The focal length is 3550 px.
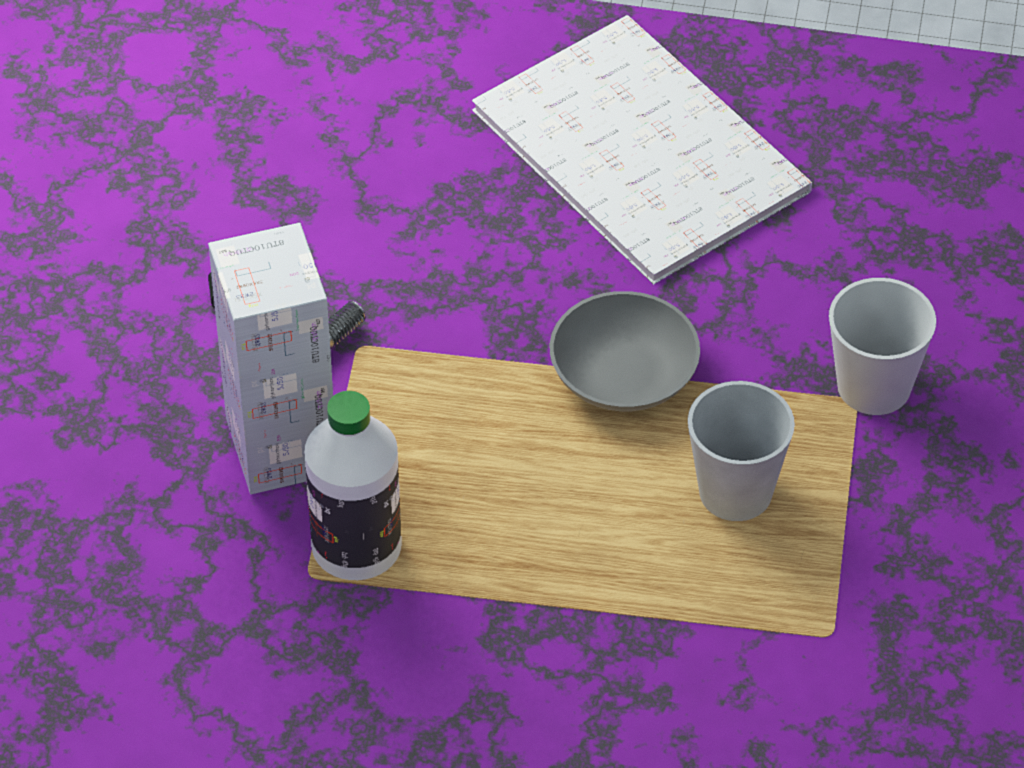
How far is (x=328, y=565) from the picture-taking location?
102.21 inches

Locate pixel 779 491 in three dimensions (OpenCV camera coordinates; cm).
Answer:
(20.0, 8.0, 265.1)

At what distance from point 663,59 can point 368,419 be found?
56.1 cm

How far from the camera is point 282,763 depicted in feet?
8.202

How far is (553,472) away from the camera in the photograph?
8.736 ft

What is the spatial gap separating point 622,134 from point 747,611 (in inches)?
18.60

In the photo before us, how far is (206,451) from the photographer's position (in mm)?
2677

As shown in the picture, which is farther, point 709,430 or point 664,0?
point 664,0

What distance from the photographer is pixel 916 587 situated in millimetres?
2596

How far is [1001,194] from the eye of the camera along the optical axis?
2.842 meters

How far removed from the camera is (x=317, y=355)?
8.364ft

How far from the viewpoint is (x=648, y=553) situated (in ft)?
8.579

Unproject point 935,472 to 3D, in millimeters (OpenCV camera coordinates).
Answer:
(318, 66, 2664)

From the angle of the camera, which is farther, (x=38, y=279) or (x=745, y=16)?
(x=745, y=16)

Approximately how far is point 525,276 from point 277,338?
0.323 metres

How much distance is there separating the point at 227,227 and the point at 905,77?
574 millimetres

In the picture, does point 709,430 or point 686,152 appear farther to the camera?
point 686,152
